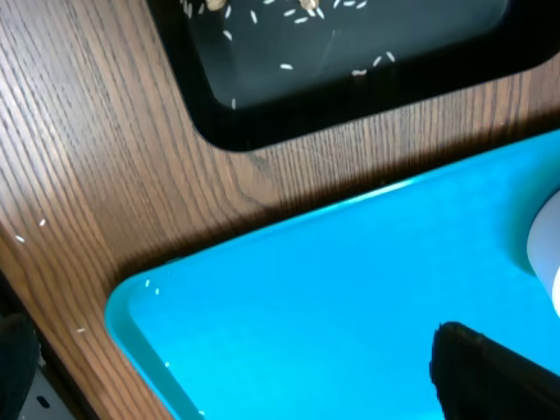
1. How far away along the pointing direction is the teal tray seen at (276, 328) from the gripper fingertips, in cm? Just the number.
17.8
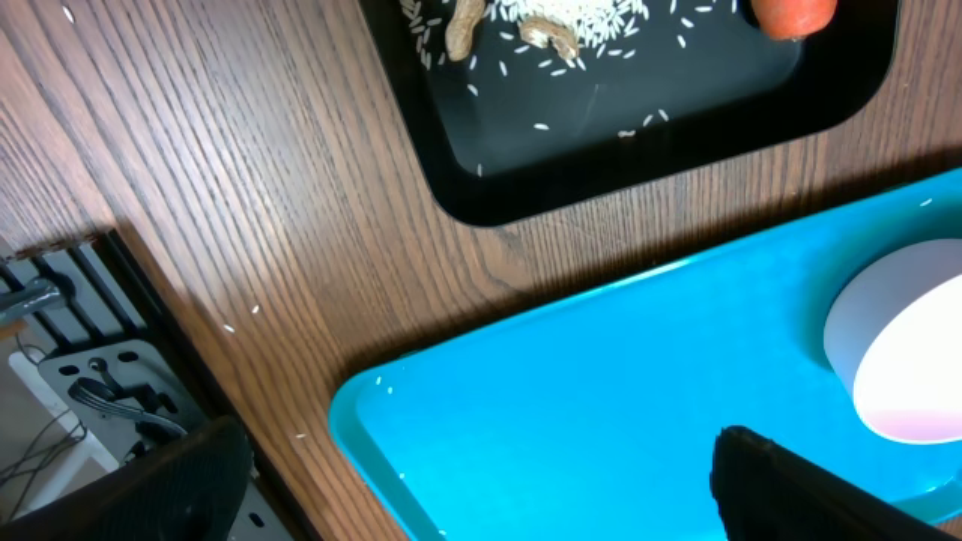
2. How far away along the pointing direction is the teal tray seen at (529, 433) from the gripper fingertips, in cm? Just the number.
17.8
